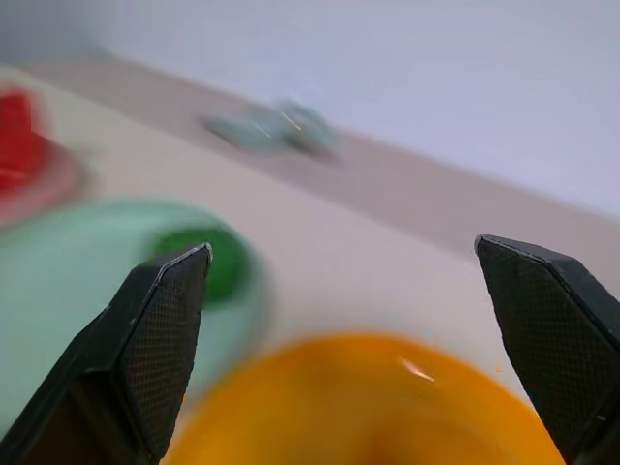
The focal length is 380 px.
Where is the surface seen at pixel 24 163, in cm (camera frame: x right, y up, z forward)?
(-24.7, 6.0, 33.3)

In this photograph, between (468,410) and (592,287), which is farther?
(468,410)

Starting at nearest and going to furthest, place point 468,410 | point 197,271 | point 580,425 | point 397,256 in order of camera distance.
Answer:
point 580,425, point 197,271, point 468,410, point 397,256

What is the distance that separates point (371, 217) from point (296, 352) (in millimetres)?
201

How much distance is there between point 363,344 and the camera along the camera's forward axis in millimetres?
232

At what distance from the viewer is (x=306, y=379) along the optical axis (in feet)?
0.699

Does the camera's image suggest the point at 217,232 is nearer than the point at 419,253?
Yes

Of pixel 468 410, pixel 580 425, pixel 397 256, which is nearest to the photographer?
pixel 580 425

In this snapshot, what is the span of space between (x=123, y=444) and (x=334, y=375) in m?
0.169

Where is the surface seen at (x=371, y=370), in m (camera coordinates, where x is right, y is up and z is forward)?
(0.039, -0.082, 0.225)

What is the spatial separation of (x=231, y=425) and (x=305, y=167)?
0.336 metres

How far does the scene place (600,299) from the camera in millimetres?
65

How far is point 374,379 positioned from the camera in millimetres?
221

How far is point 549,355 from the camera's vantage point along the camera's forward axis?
0.238ft

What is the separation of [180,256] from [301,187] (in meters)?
0.345

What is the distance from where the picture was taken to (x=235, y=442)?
178 mm

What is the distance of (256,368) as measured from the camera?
0.675 feet

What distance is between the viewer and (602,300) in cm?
6.5

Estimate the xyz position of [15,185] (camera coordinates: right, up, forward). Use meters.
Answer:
(-0.252, 0.040, 0.331)

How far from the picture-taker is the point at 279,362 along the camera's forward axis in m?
0.214

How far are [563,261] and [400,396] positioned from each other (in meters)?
0.166

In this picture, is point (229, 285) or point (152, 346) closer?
point (152, 346)
